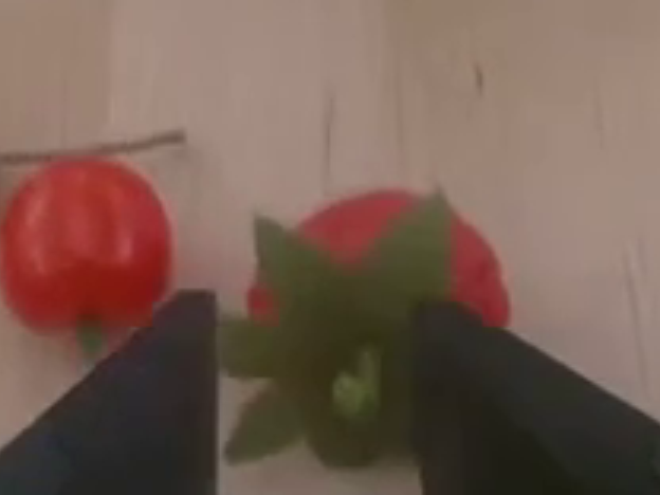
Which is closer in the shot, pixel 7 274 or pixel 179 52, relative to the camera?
pixel 7 274

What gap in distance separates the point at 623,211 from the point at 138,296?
0.069 metres

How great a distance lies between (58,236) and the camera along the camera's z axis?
5.23 inches

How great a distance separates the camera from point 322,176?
156 mm

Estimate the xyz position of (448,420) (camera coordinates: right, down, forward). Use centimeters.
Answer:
(1.0, 1.5, 9.3)

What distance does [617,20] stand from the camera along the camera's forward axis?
0.165 meters

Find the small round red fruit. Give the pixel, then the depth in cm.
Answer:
(84, 239), 13.2 cm

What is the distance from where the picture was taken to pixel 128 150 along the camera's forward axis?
160 millimetres

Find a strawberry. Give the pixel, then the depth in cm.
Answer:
[369,290], 12.5 cm

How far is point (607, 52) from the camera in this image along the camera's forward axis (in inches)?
6.39

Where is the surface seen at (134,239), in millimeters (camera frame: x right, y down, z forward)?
(-26, -1, 133)

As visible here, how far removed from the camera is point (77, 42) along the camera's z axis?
171mm

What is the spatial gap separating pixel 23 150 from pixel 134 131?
0.061 feet

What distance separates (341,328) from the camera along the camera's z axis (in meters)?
0.126

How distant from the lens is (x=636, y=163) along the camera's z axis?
154mm

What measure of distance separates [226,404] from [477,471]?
57 millimetres

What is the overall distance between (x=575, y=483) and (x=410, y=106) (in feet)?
0.322
